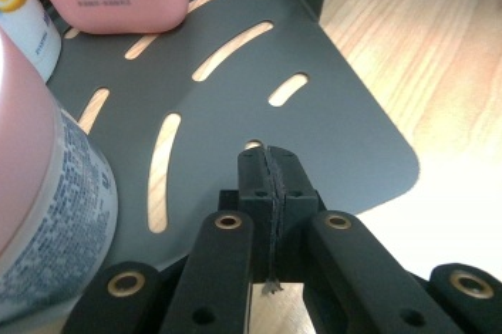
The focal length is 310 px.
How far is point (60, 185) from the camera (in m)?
0.08
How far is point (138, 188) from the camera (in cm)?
12.9
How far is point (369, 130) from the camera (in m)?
0.14
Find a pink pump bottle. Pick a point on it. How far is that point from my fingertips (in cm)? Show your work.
Where the fingertips would meet: pixel (264, 181), depth ≈ 11.2 cm
Pink pump bottle: pixel (101, 13), depth ≈ 15.2 cm
Ahead = object depth − fingertip depth = 15.2 − 11.2 = 4.0 cm
Right of the fingertips ≈ -7.7 cm
Down from the fingertips ≈ -8.1 cm
Distance = √(ahead² + right² + down²) = √(4.0² + (-7.7)² + (-8.1)²) = 11.9 cm
